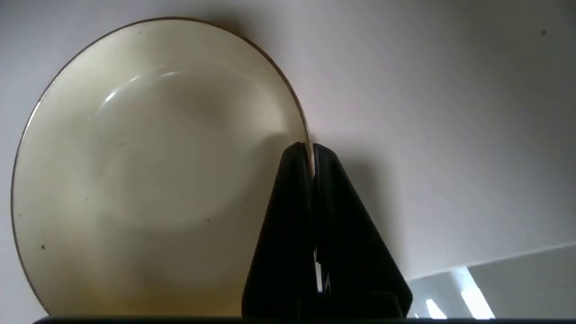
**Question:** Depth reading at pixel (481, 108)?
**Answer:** 14.2cm

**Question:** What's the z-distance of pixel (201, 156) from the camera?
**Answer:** 15.8cm

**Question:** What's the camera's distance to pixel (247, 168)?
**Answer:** 15.3cm

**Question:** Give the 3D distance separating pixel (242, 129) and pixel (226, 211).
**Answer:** 4.4cm

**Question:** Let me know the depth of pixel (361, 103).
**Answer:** 14.8cm

